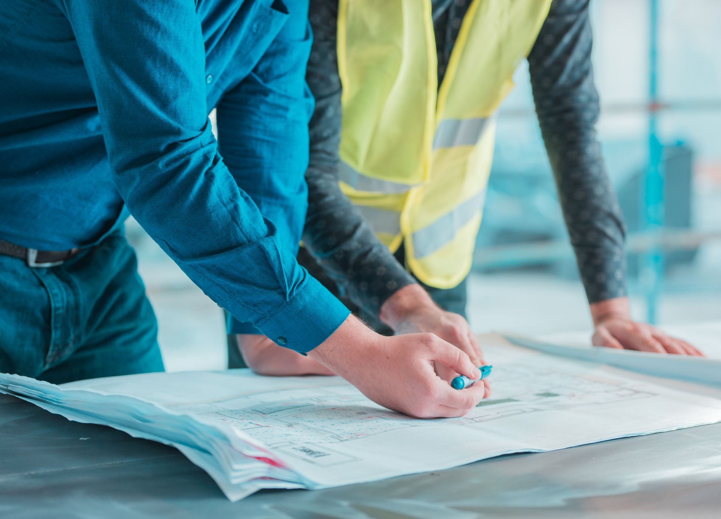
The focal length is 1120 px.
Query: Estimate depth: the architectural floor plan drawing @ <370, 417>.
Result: Roughly 4.1 ft.
